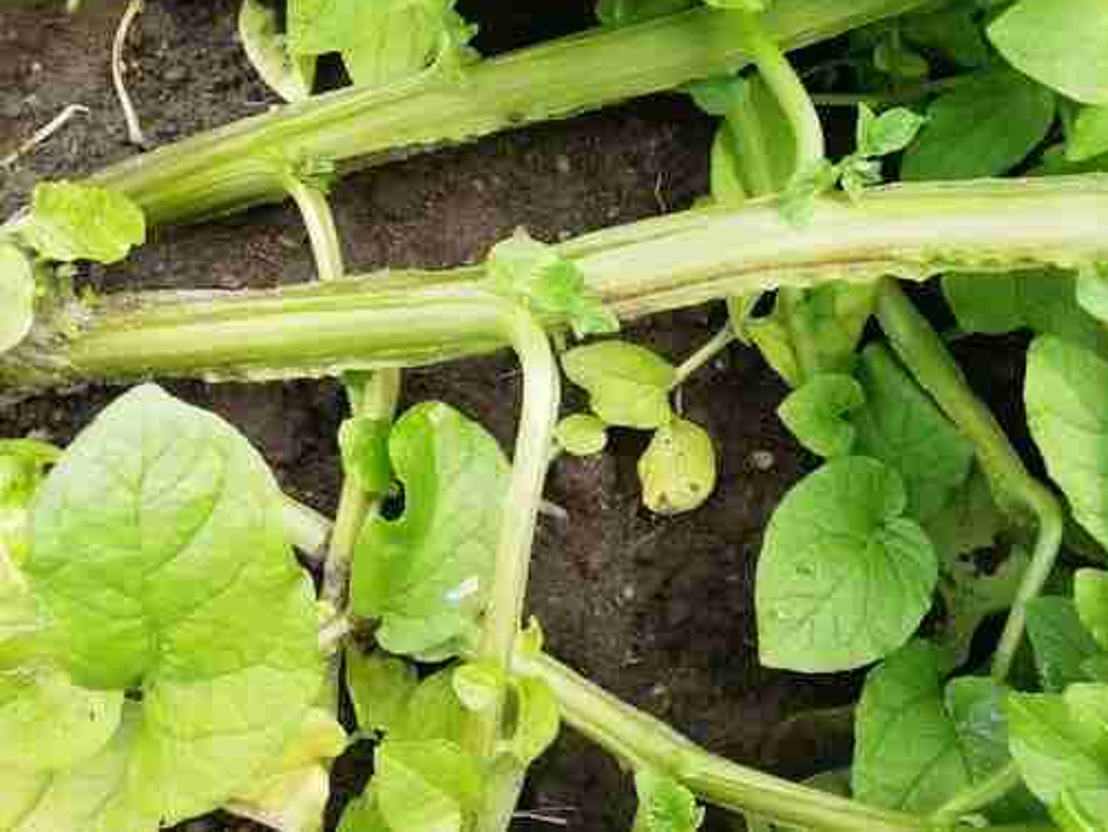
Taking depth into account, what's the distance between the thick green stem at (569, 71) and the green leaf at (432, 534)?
~11.9 centimetres
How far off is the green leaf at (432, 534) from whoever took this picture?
~58.5 centimetres
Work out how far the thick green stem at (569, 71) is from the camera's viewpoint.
~63.6 centimetres
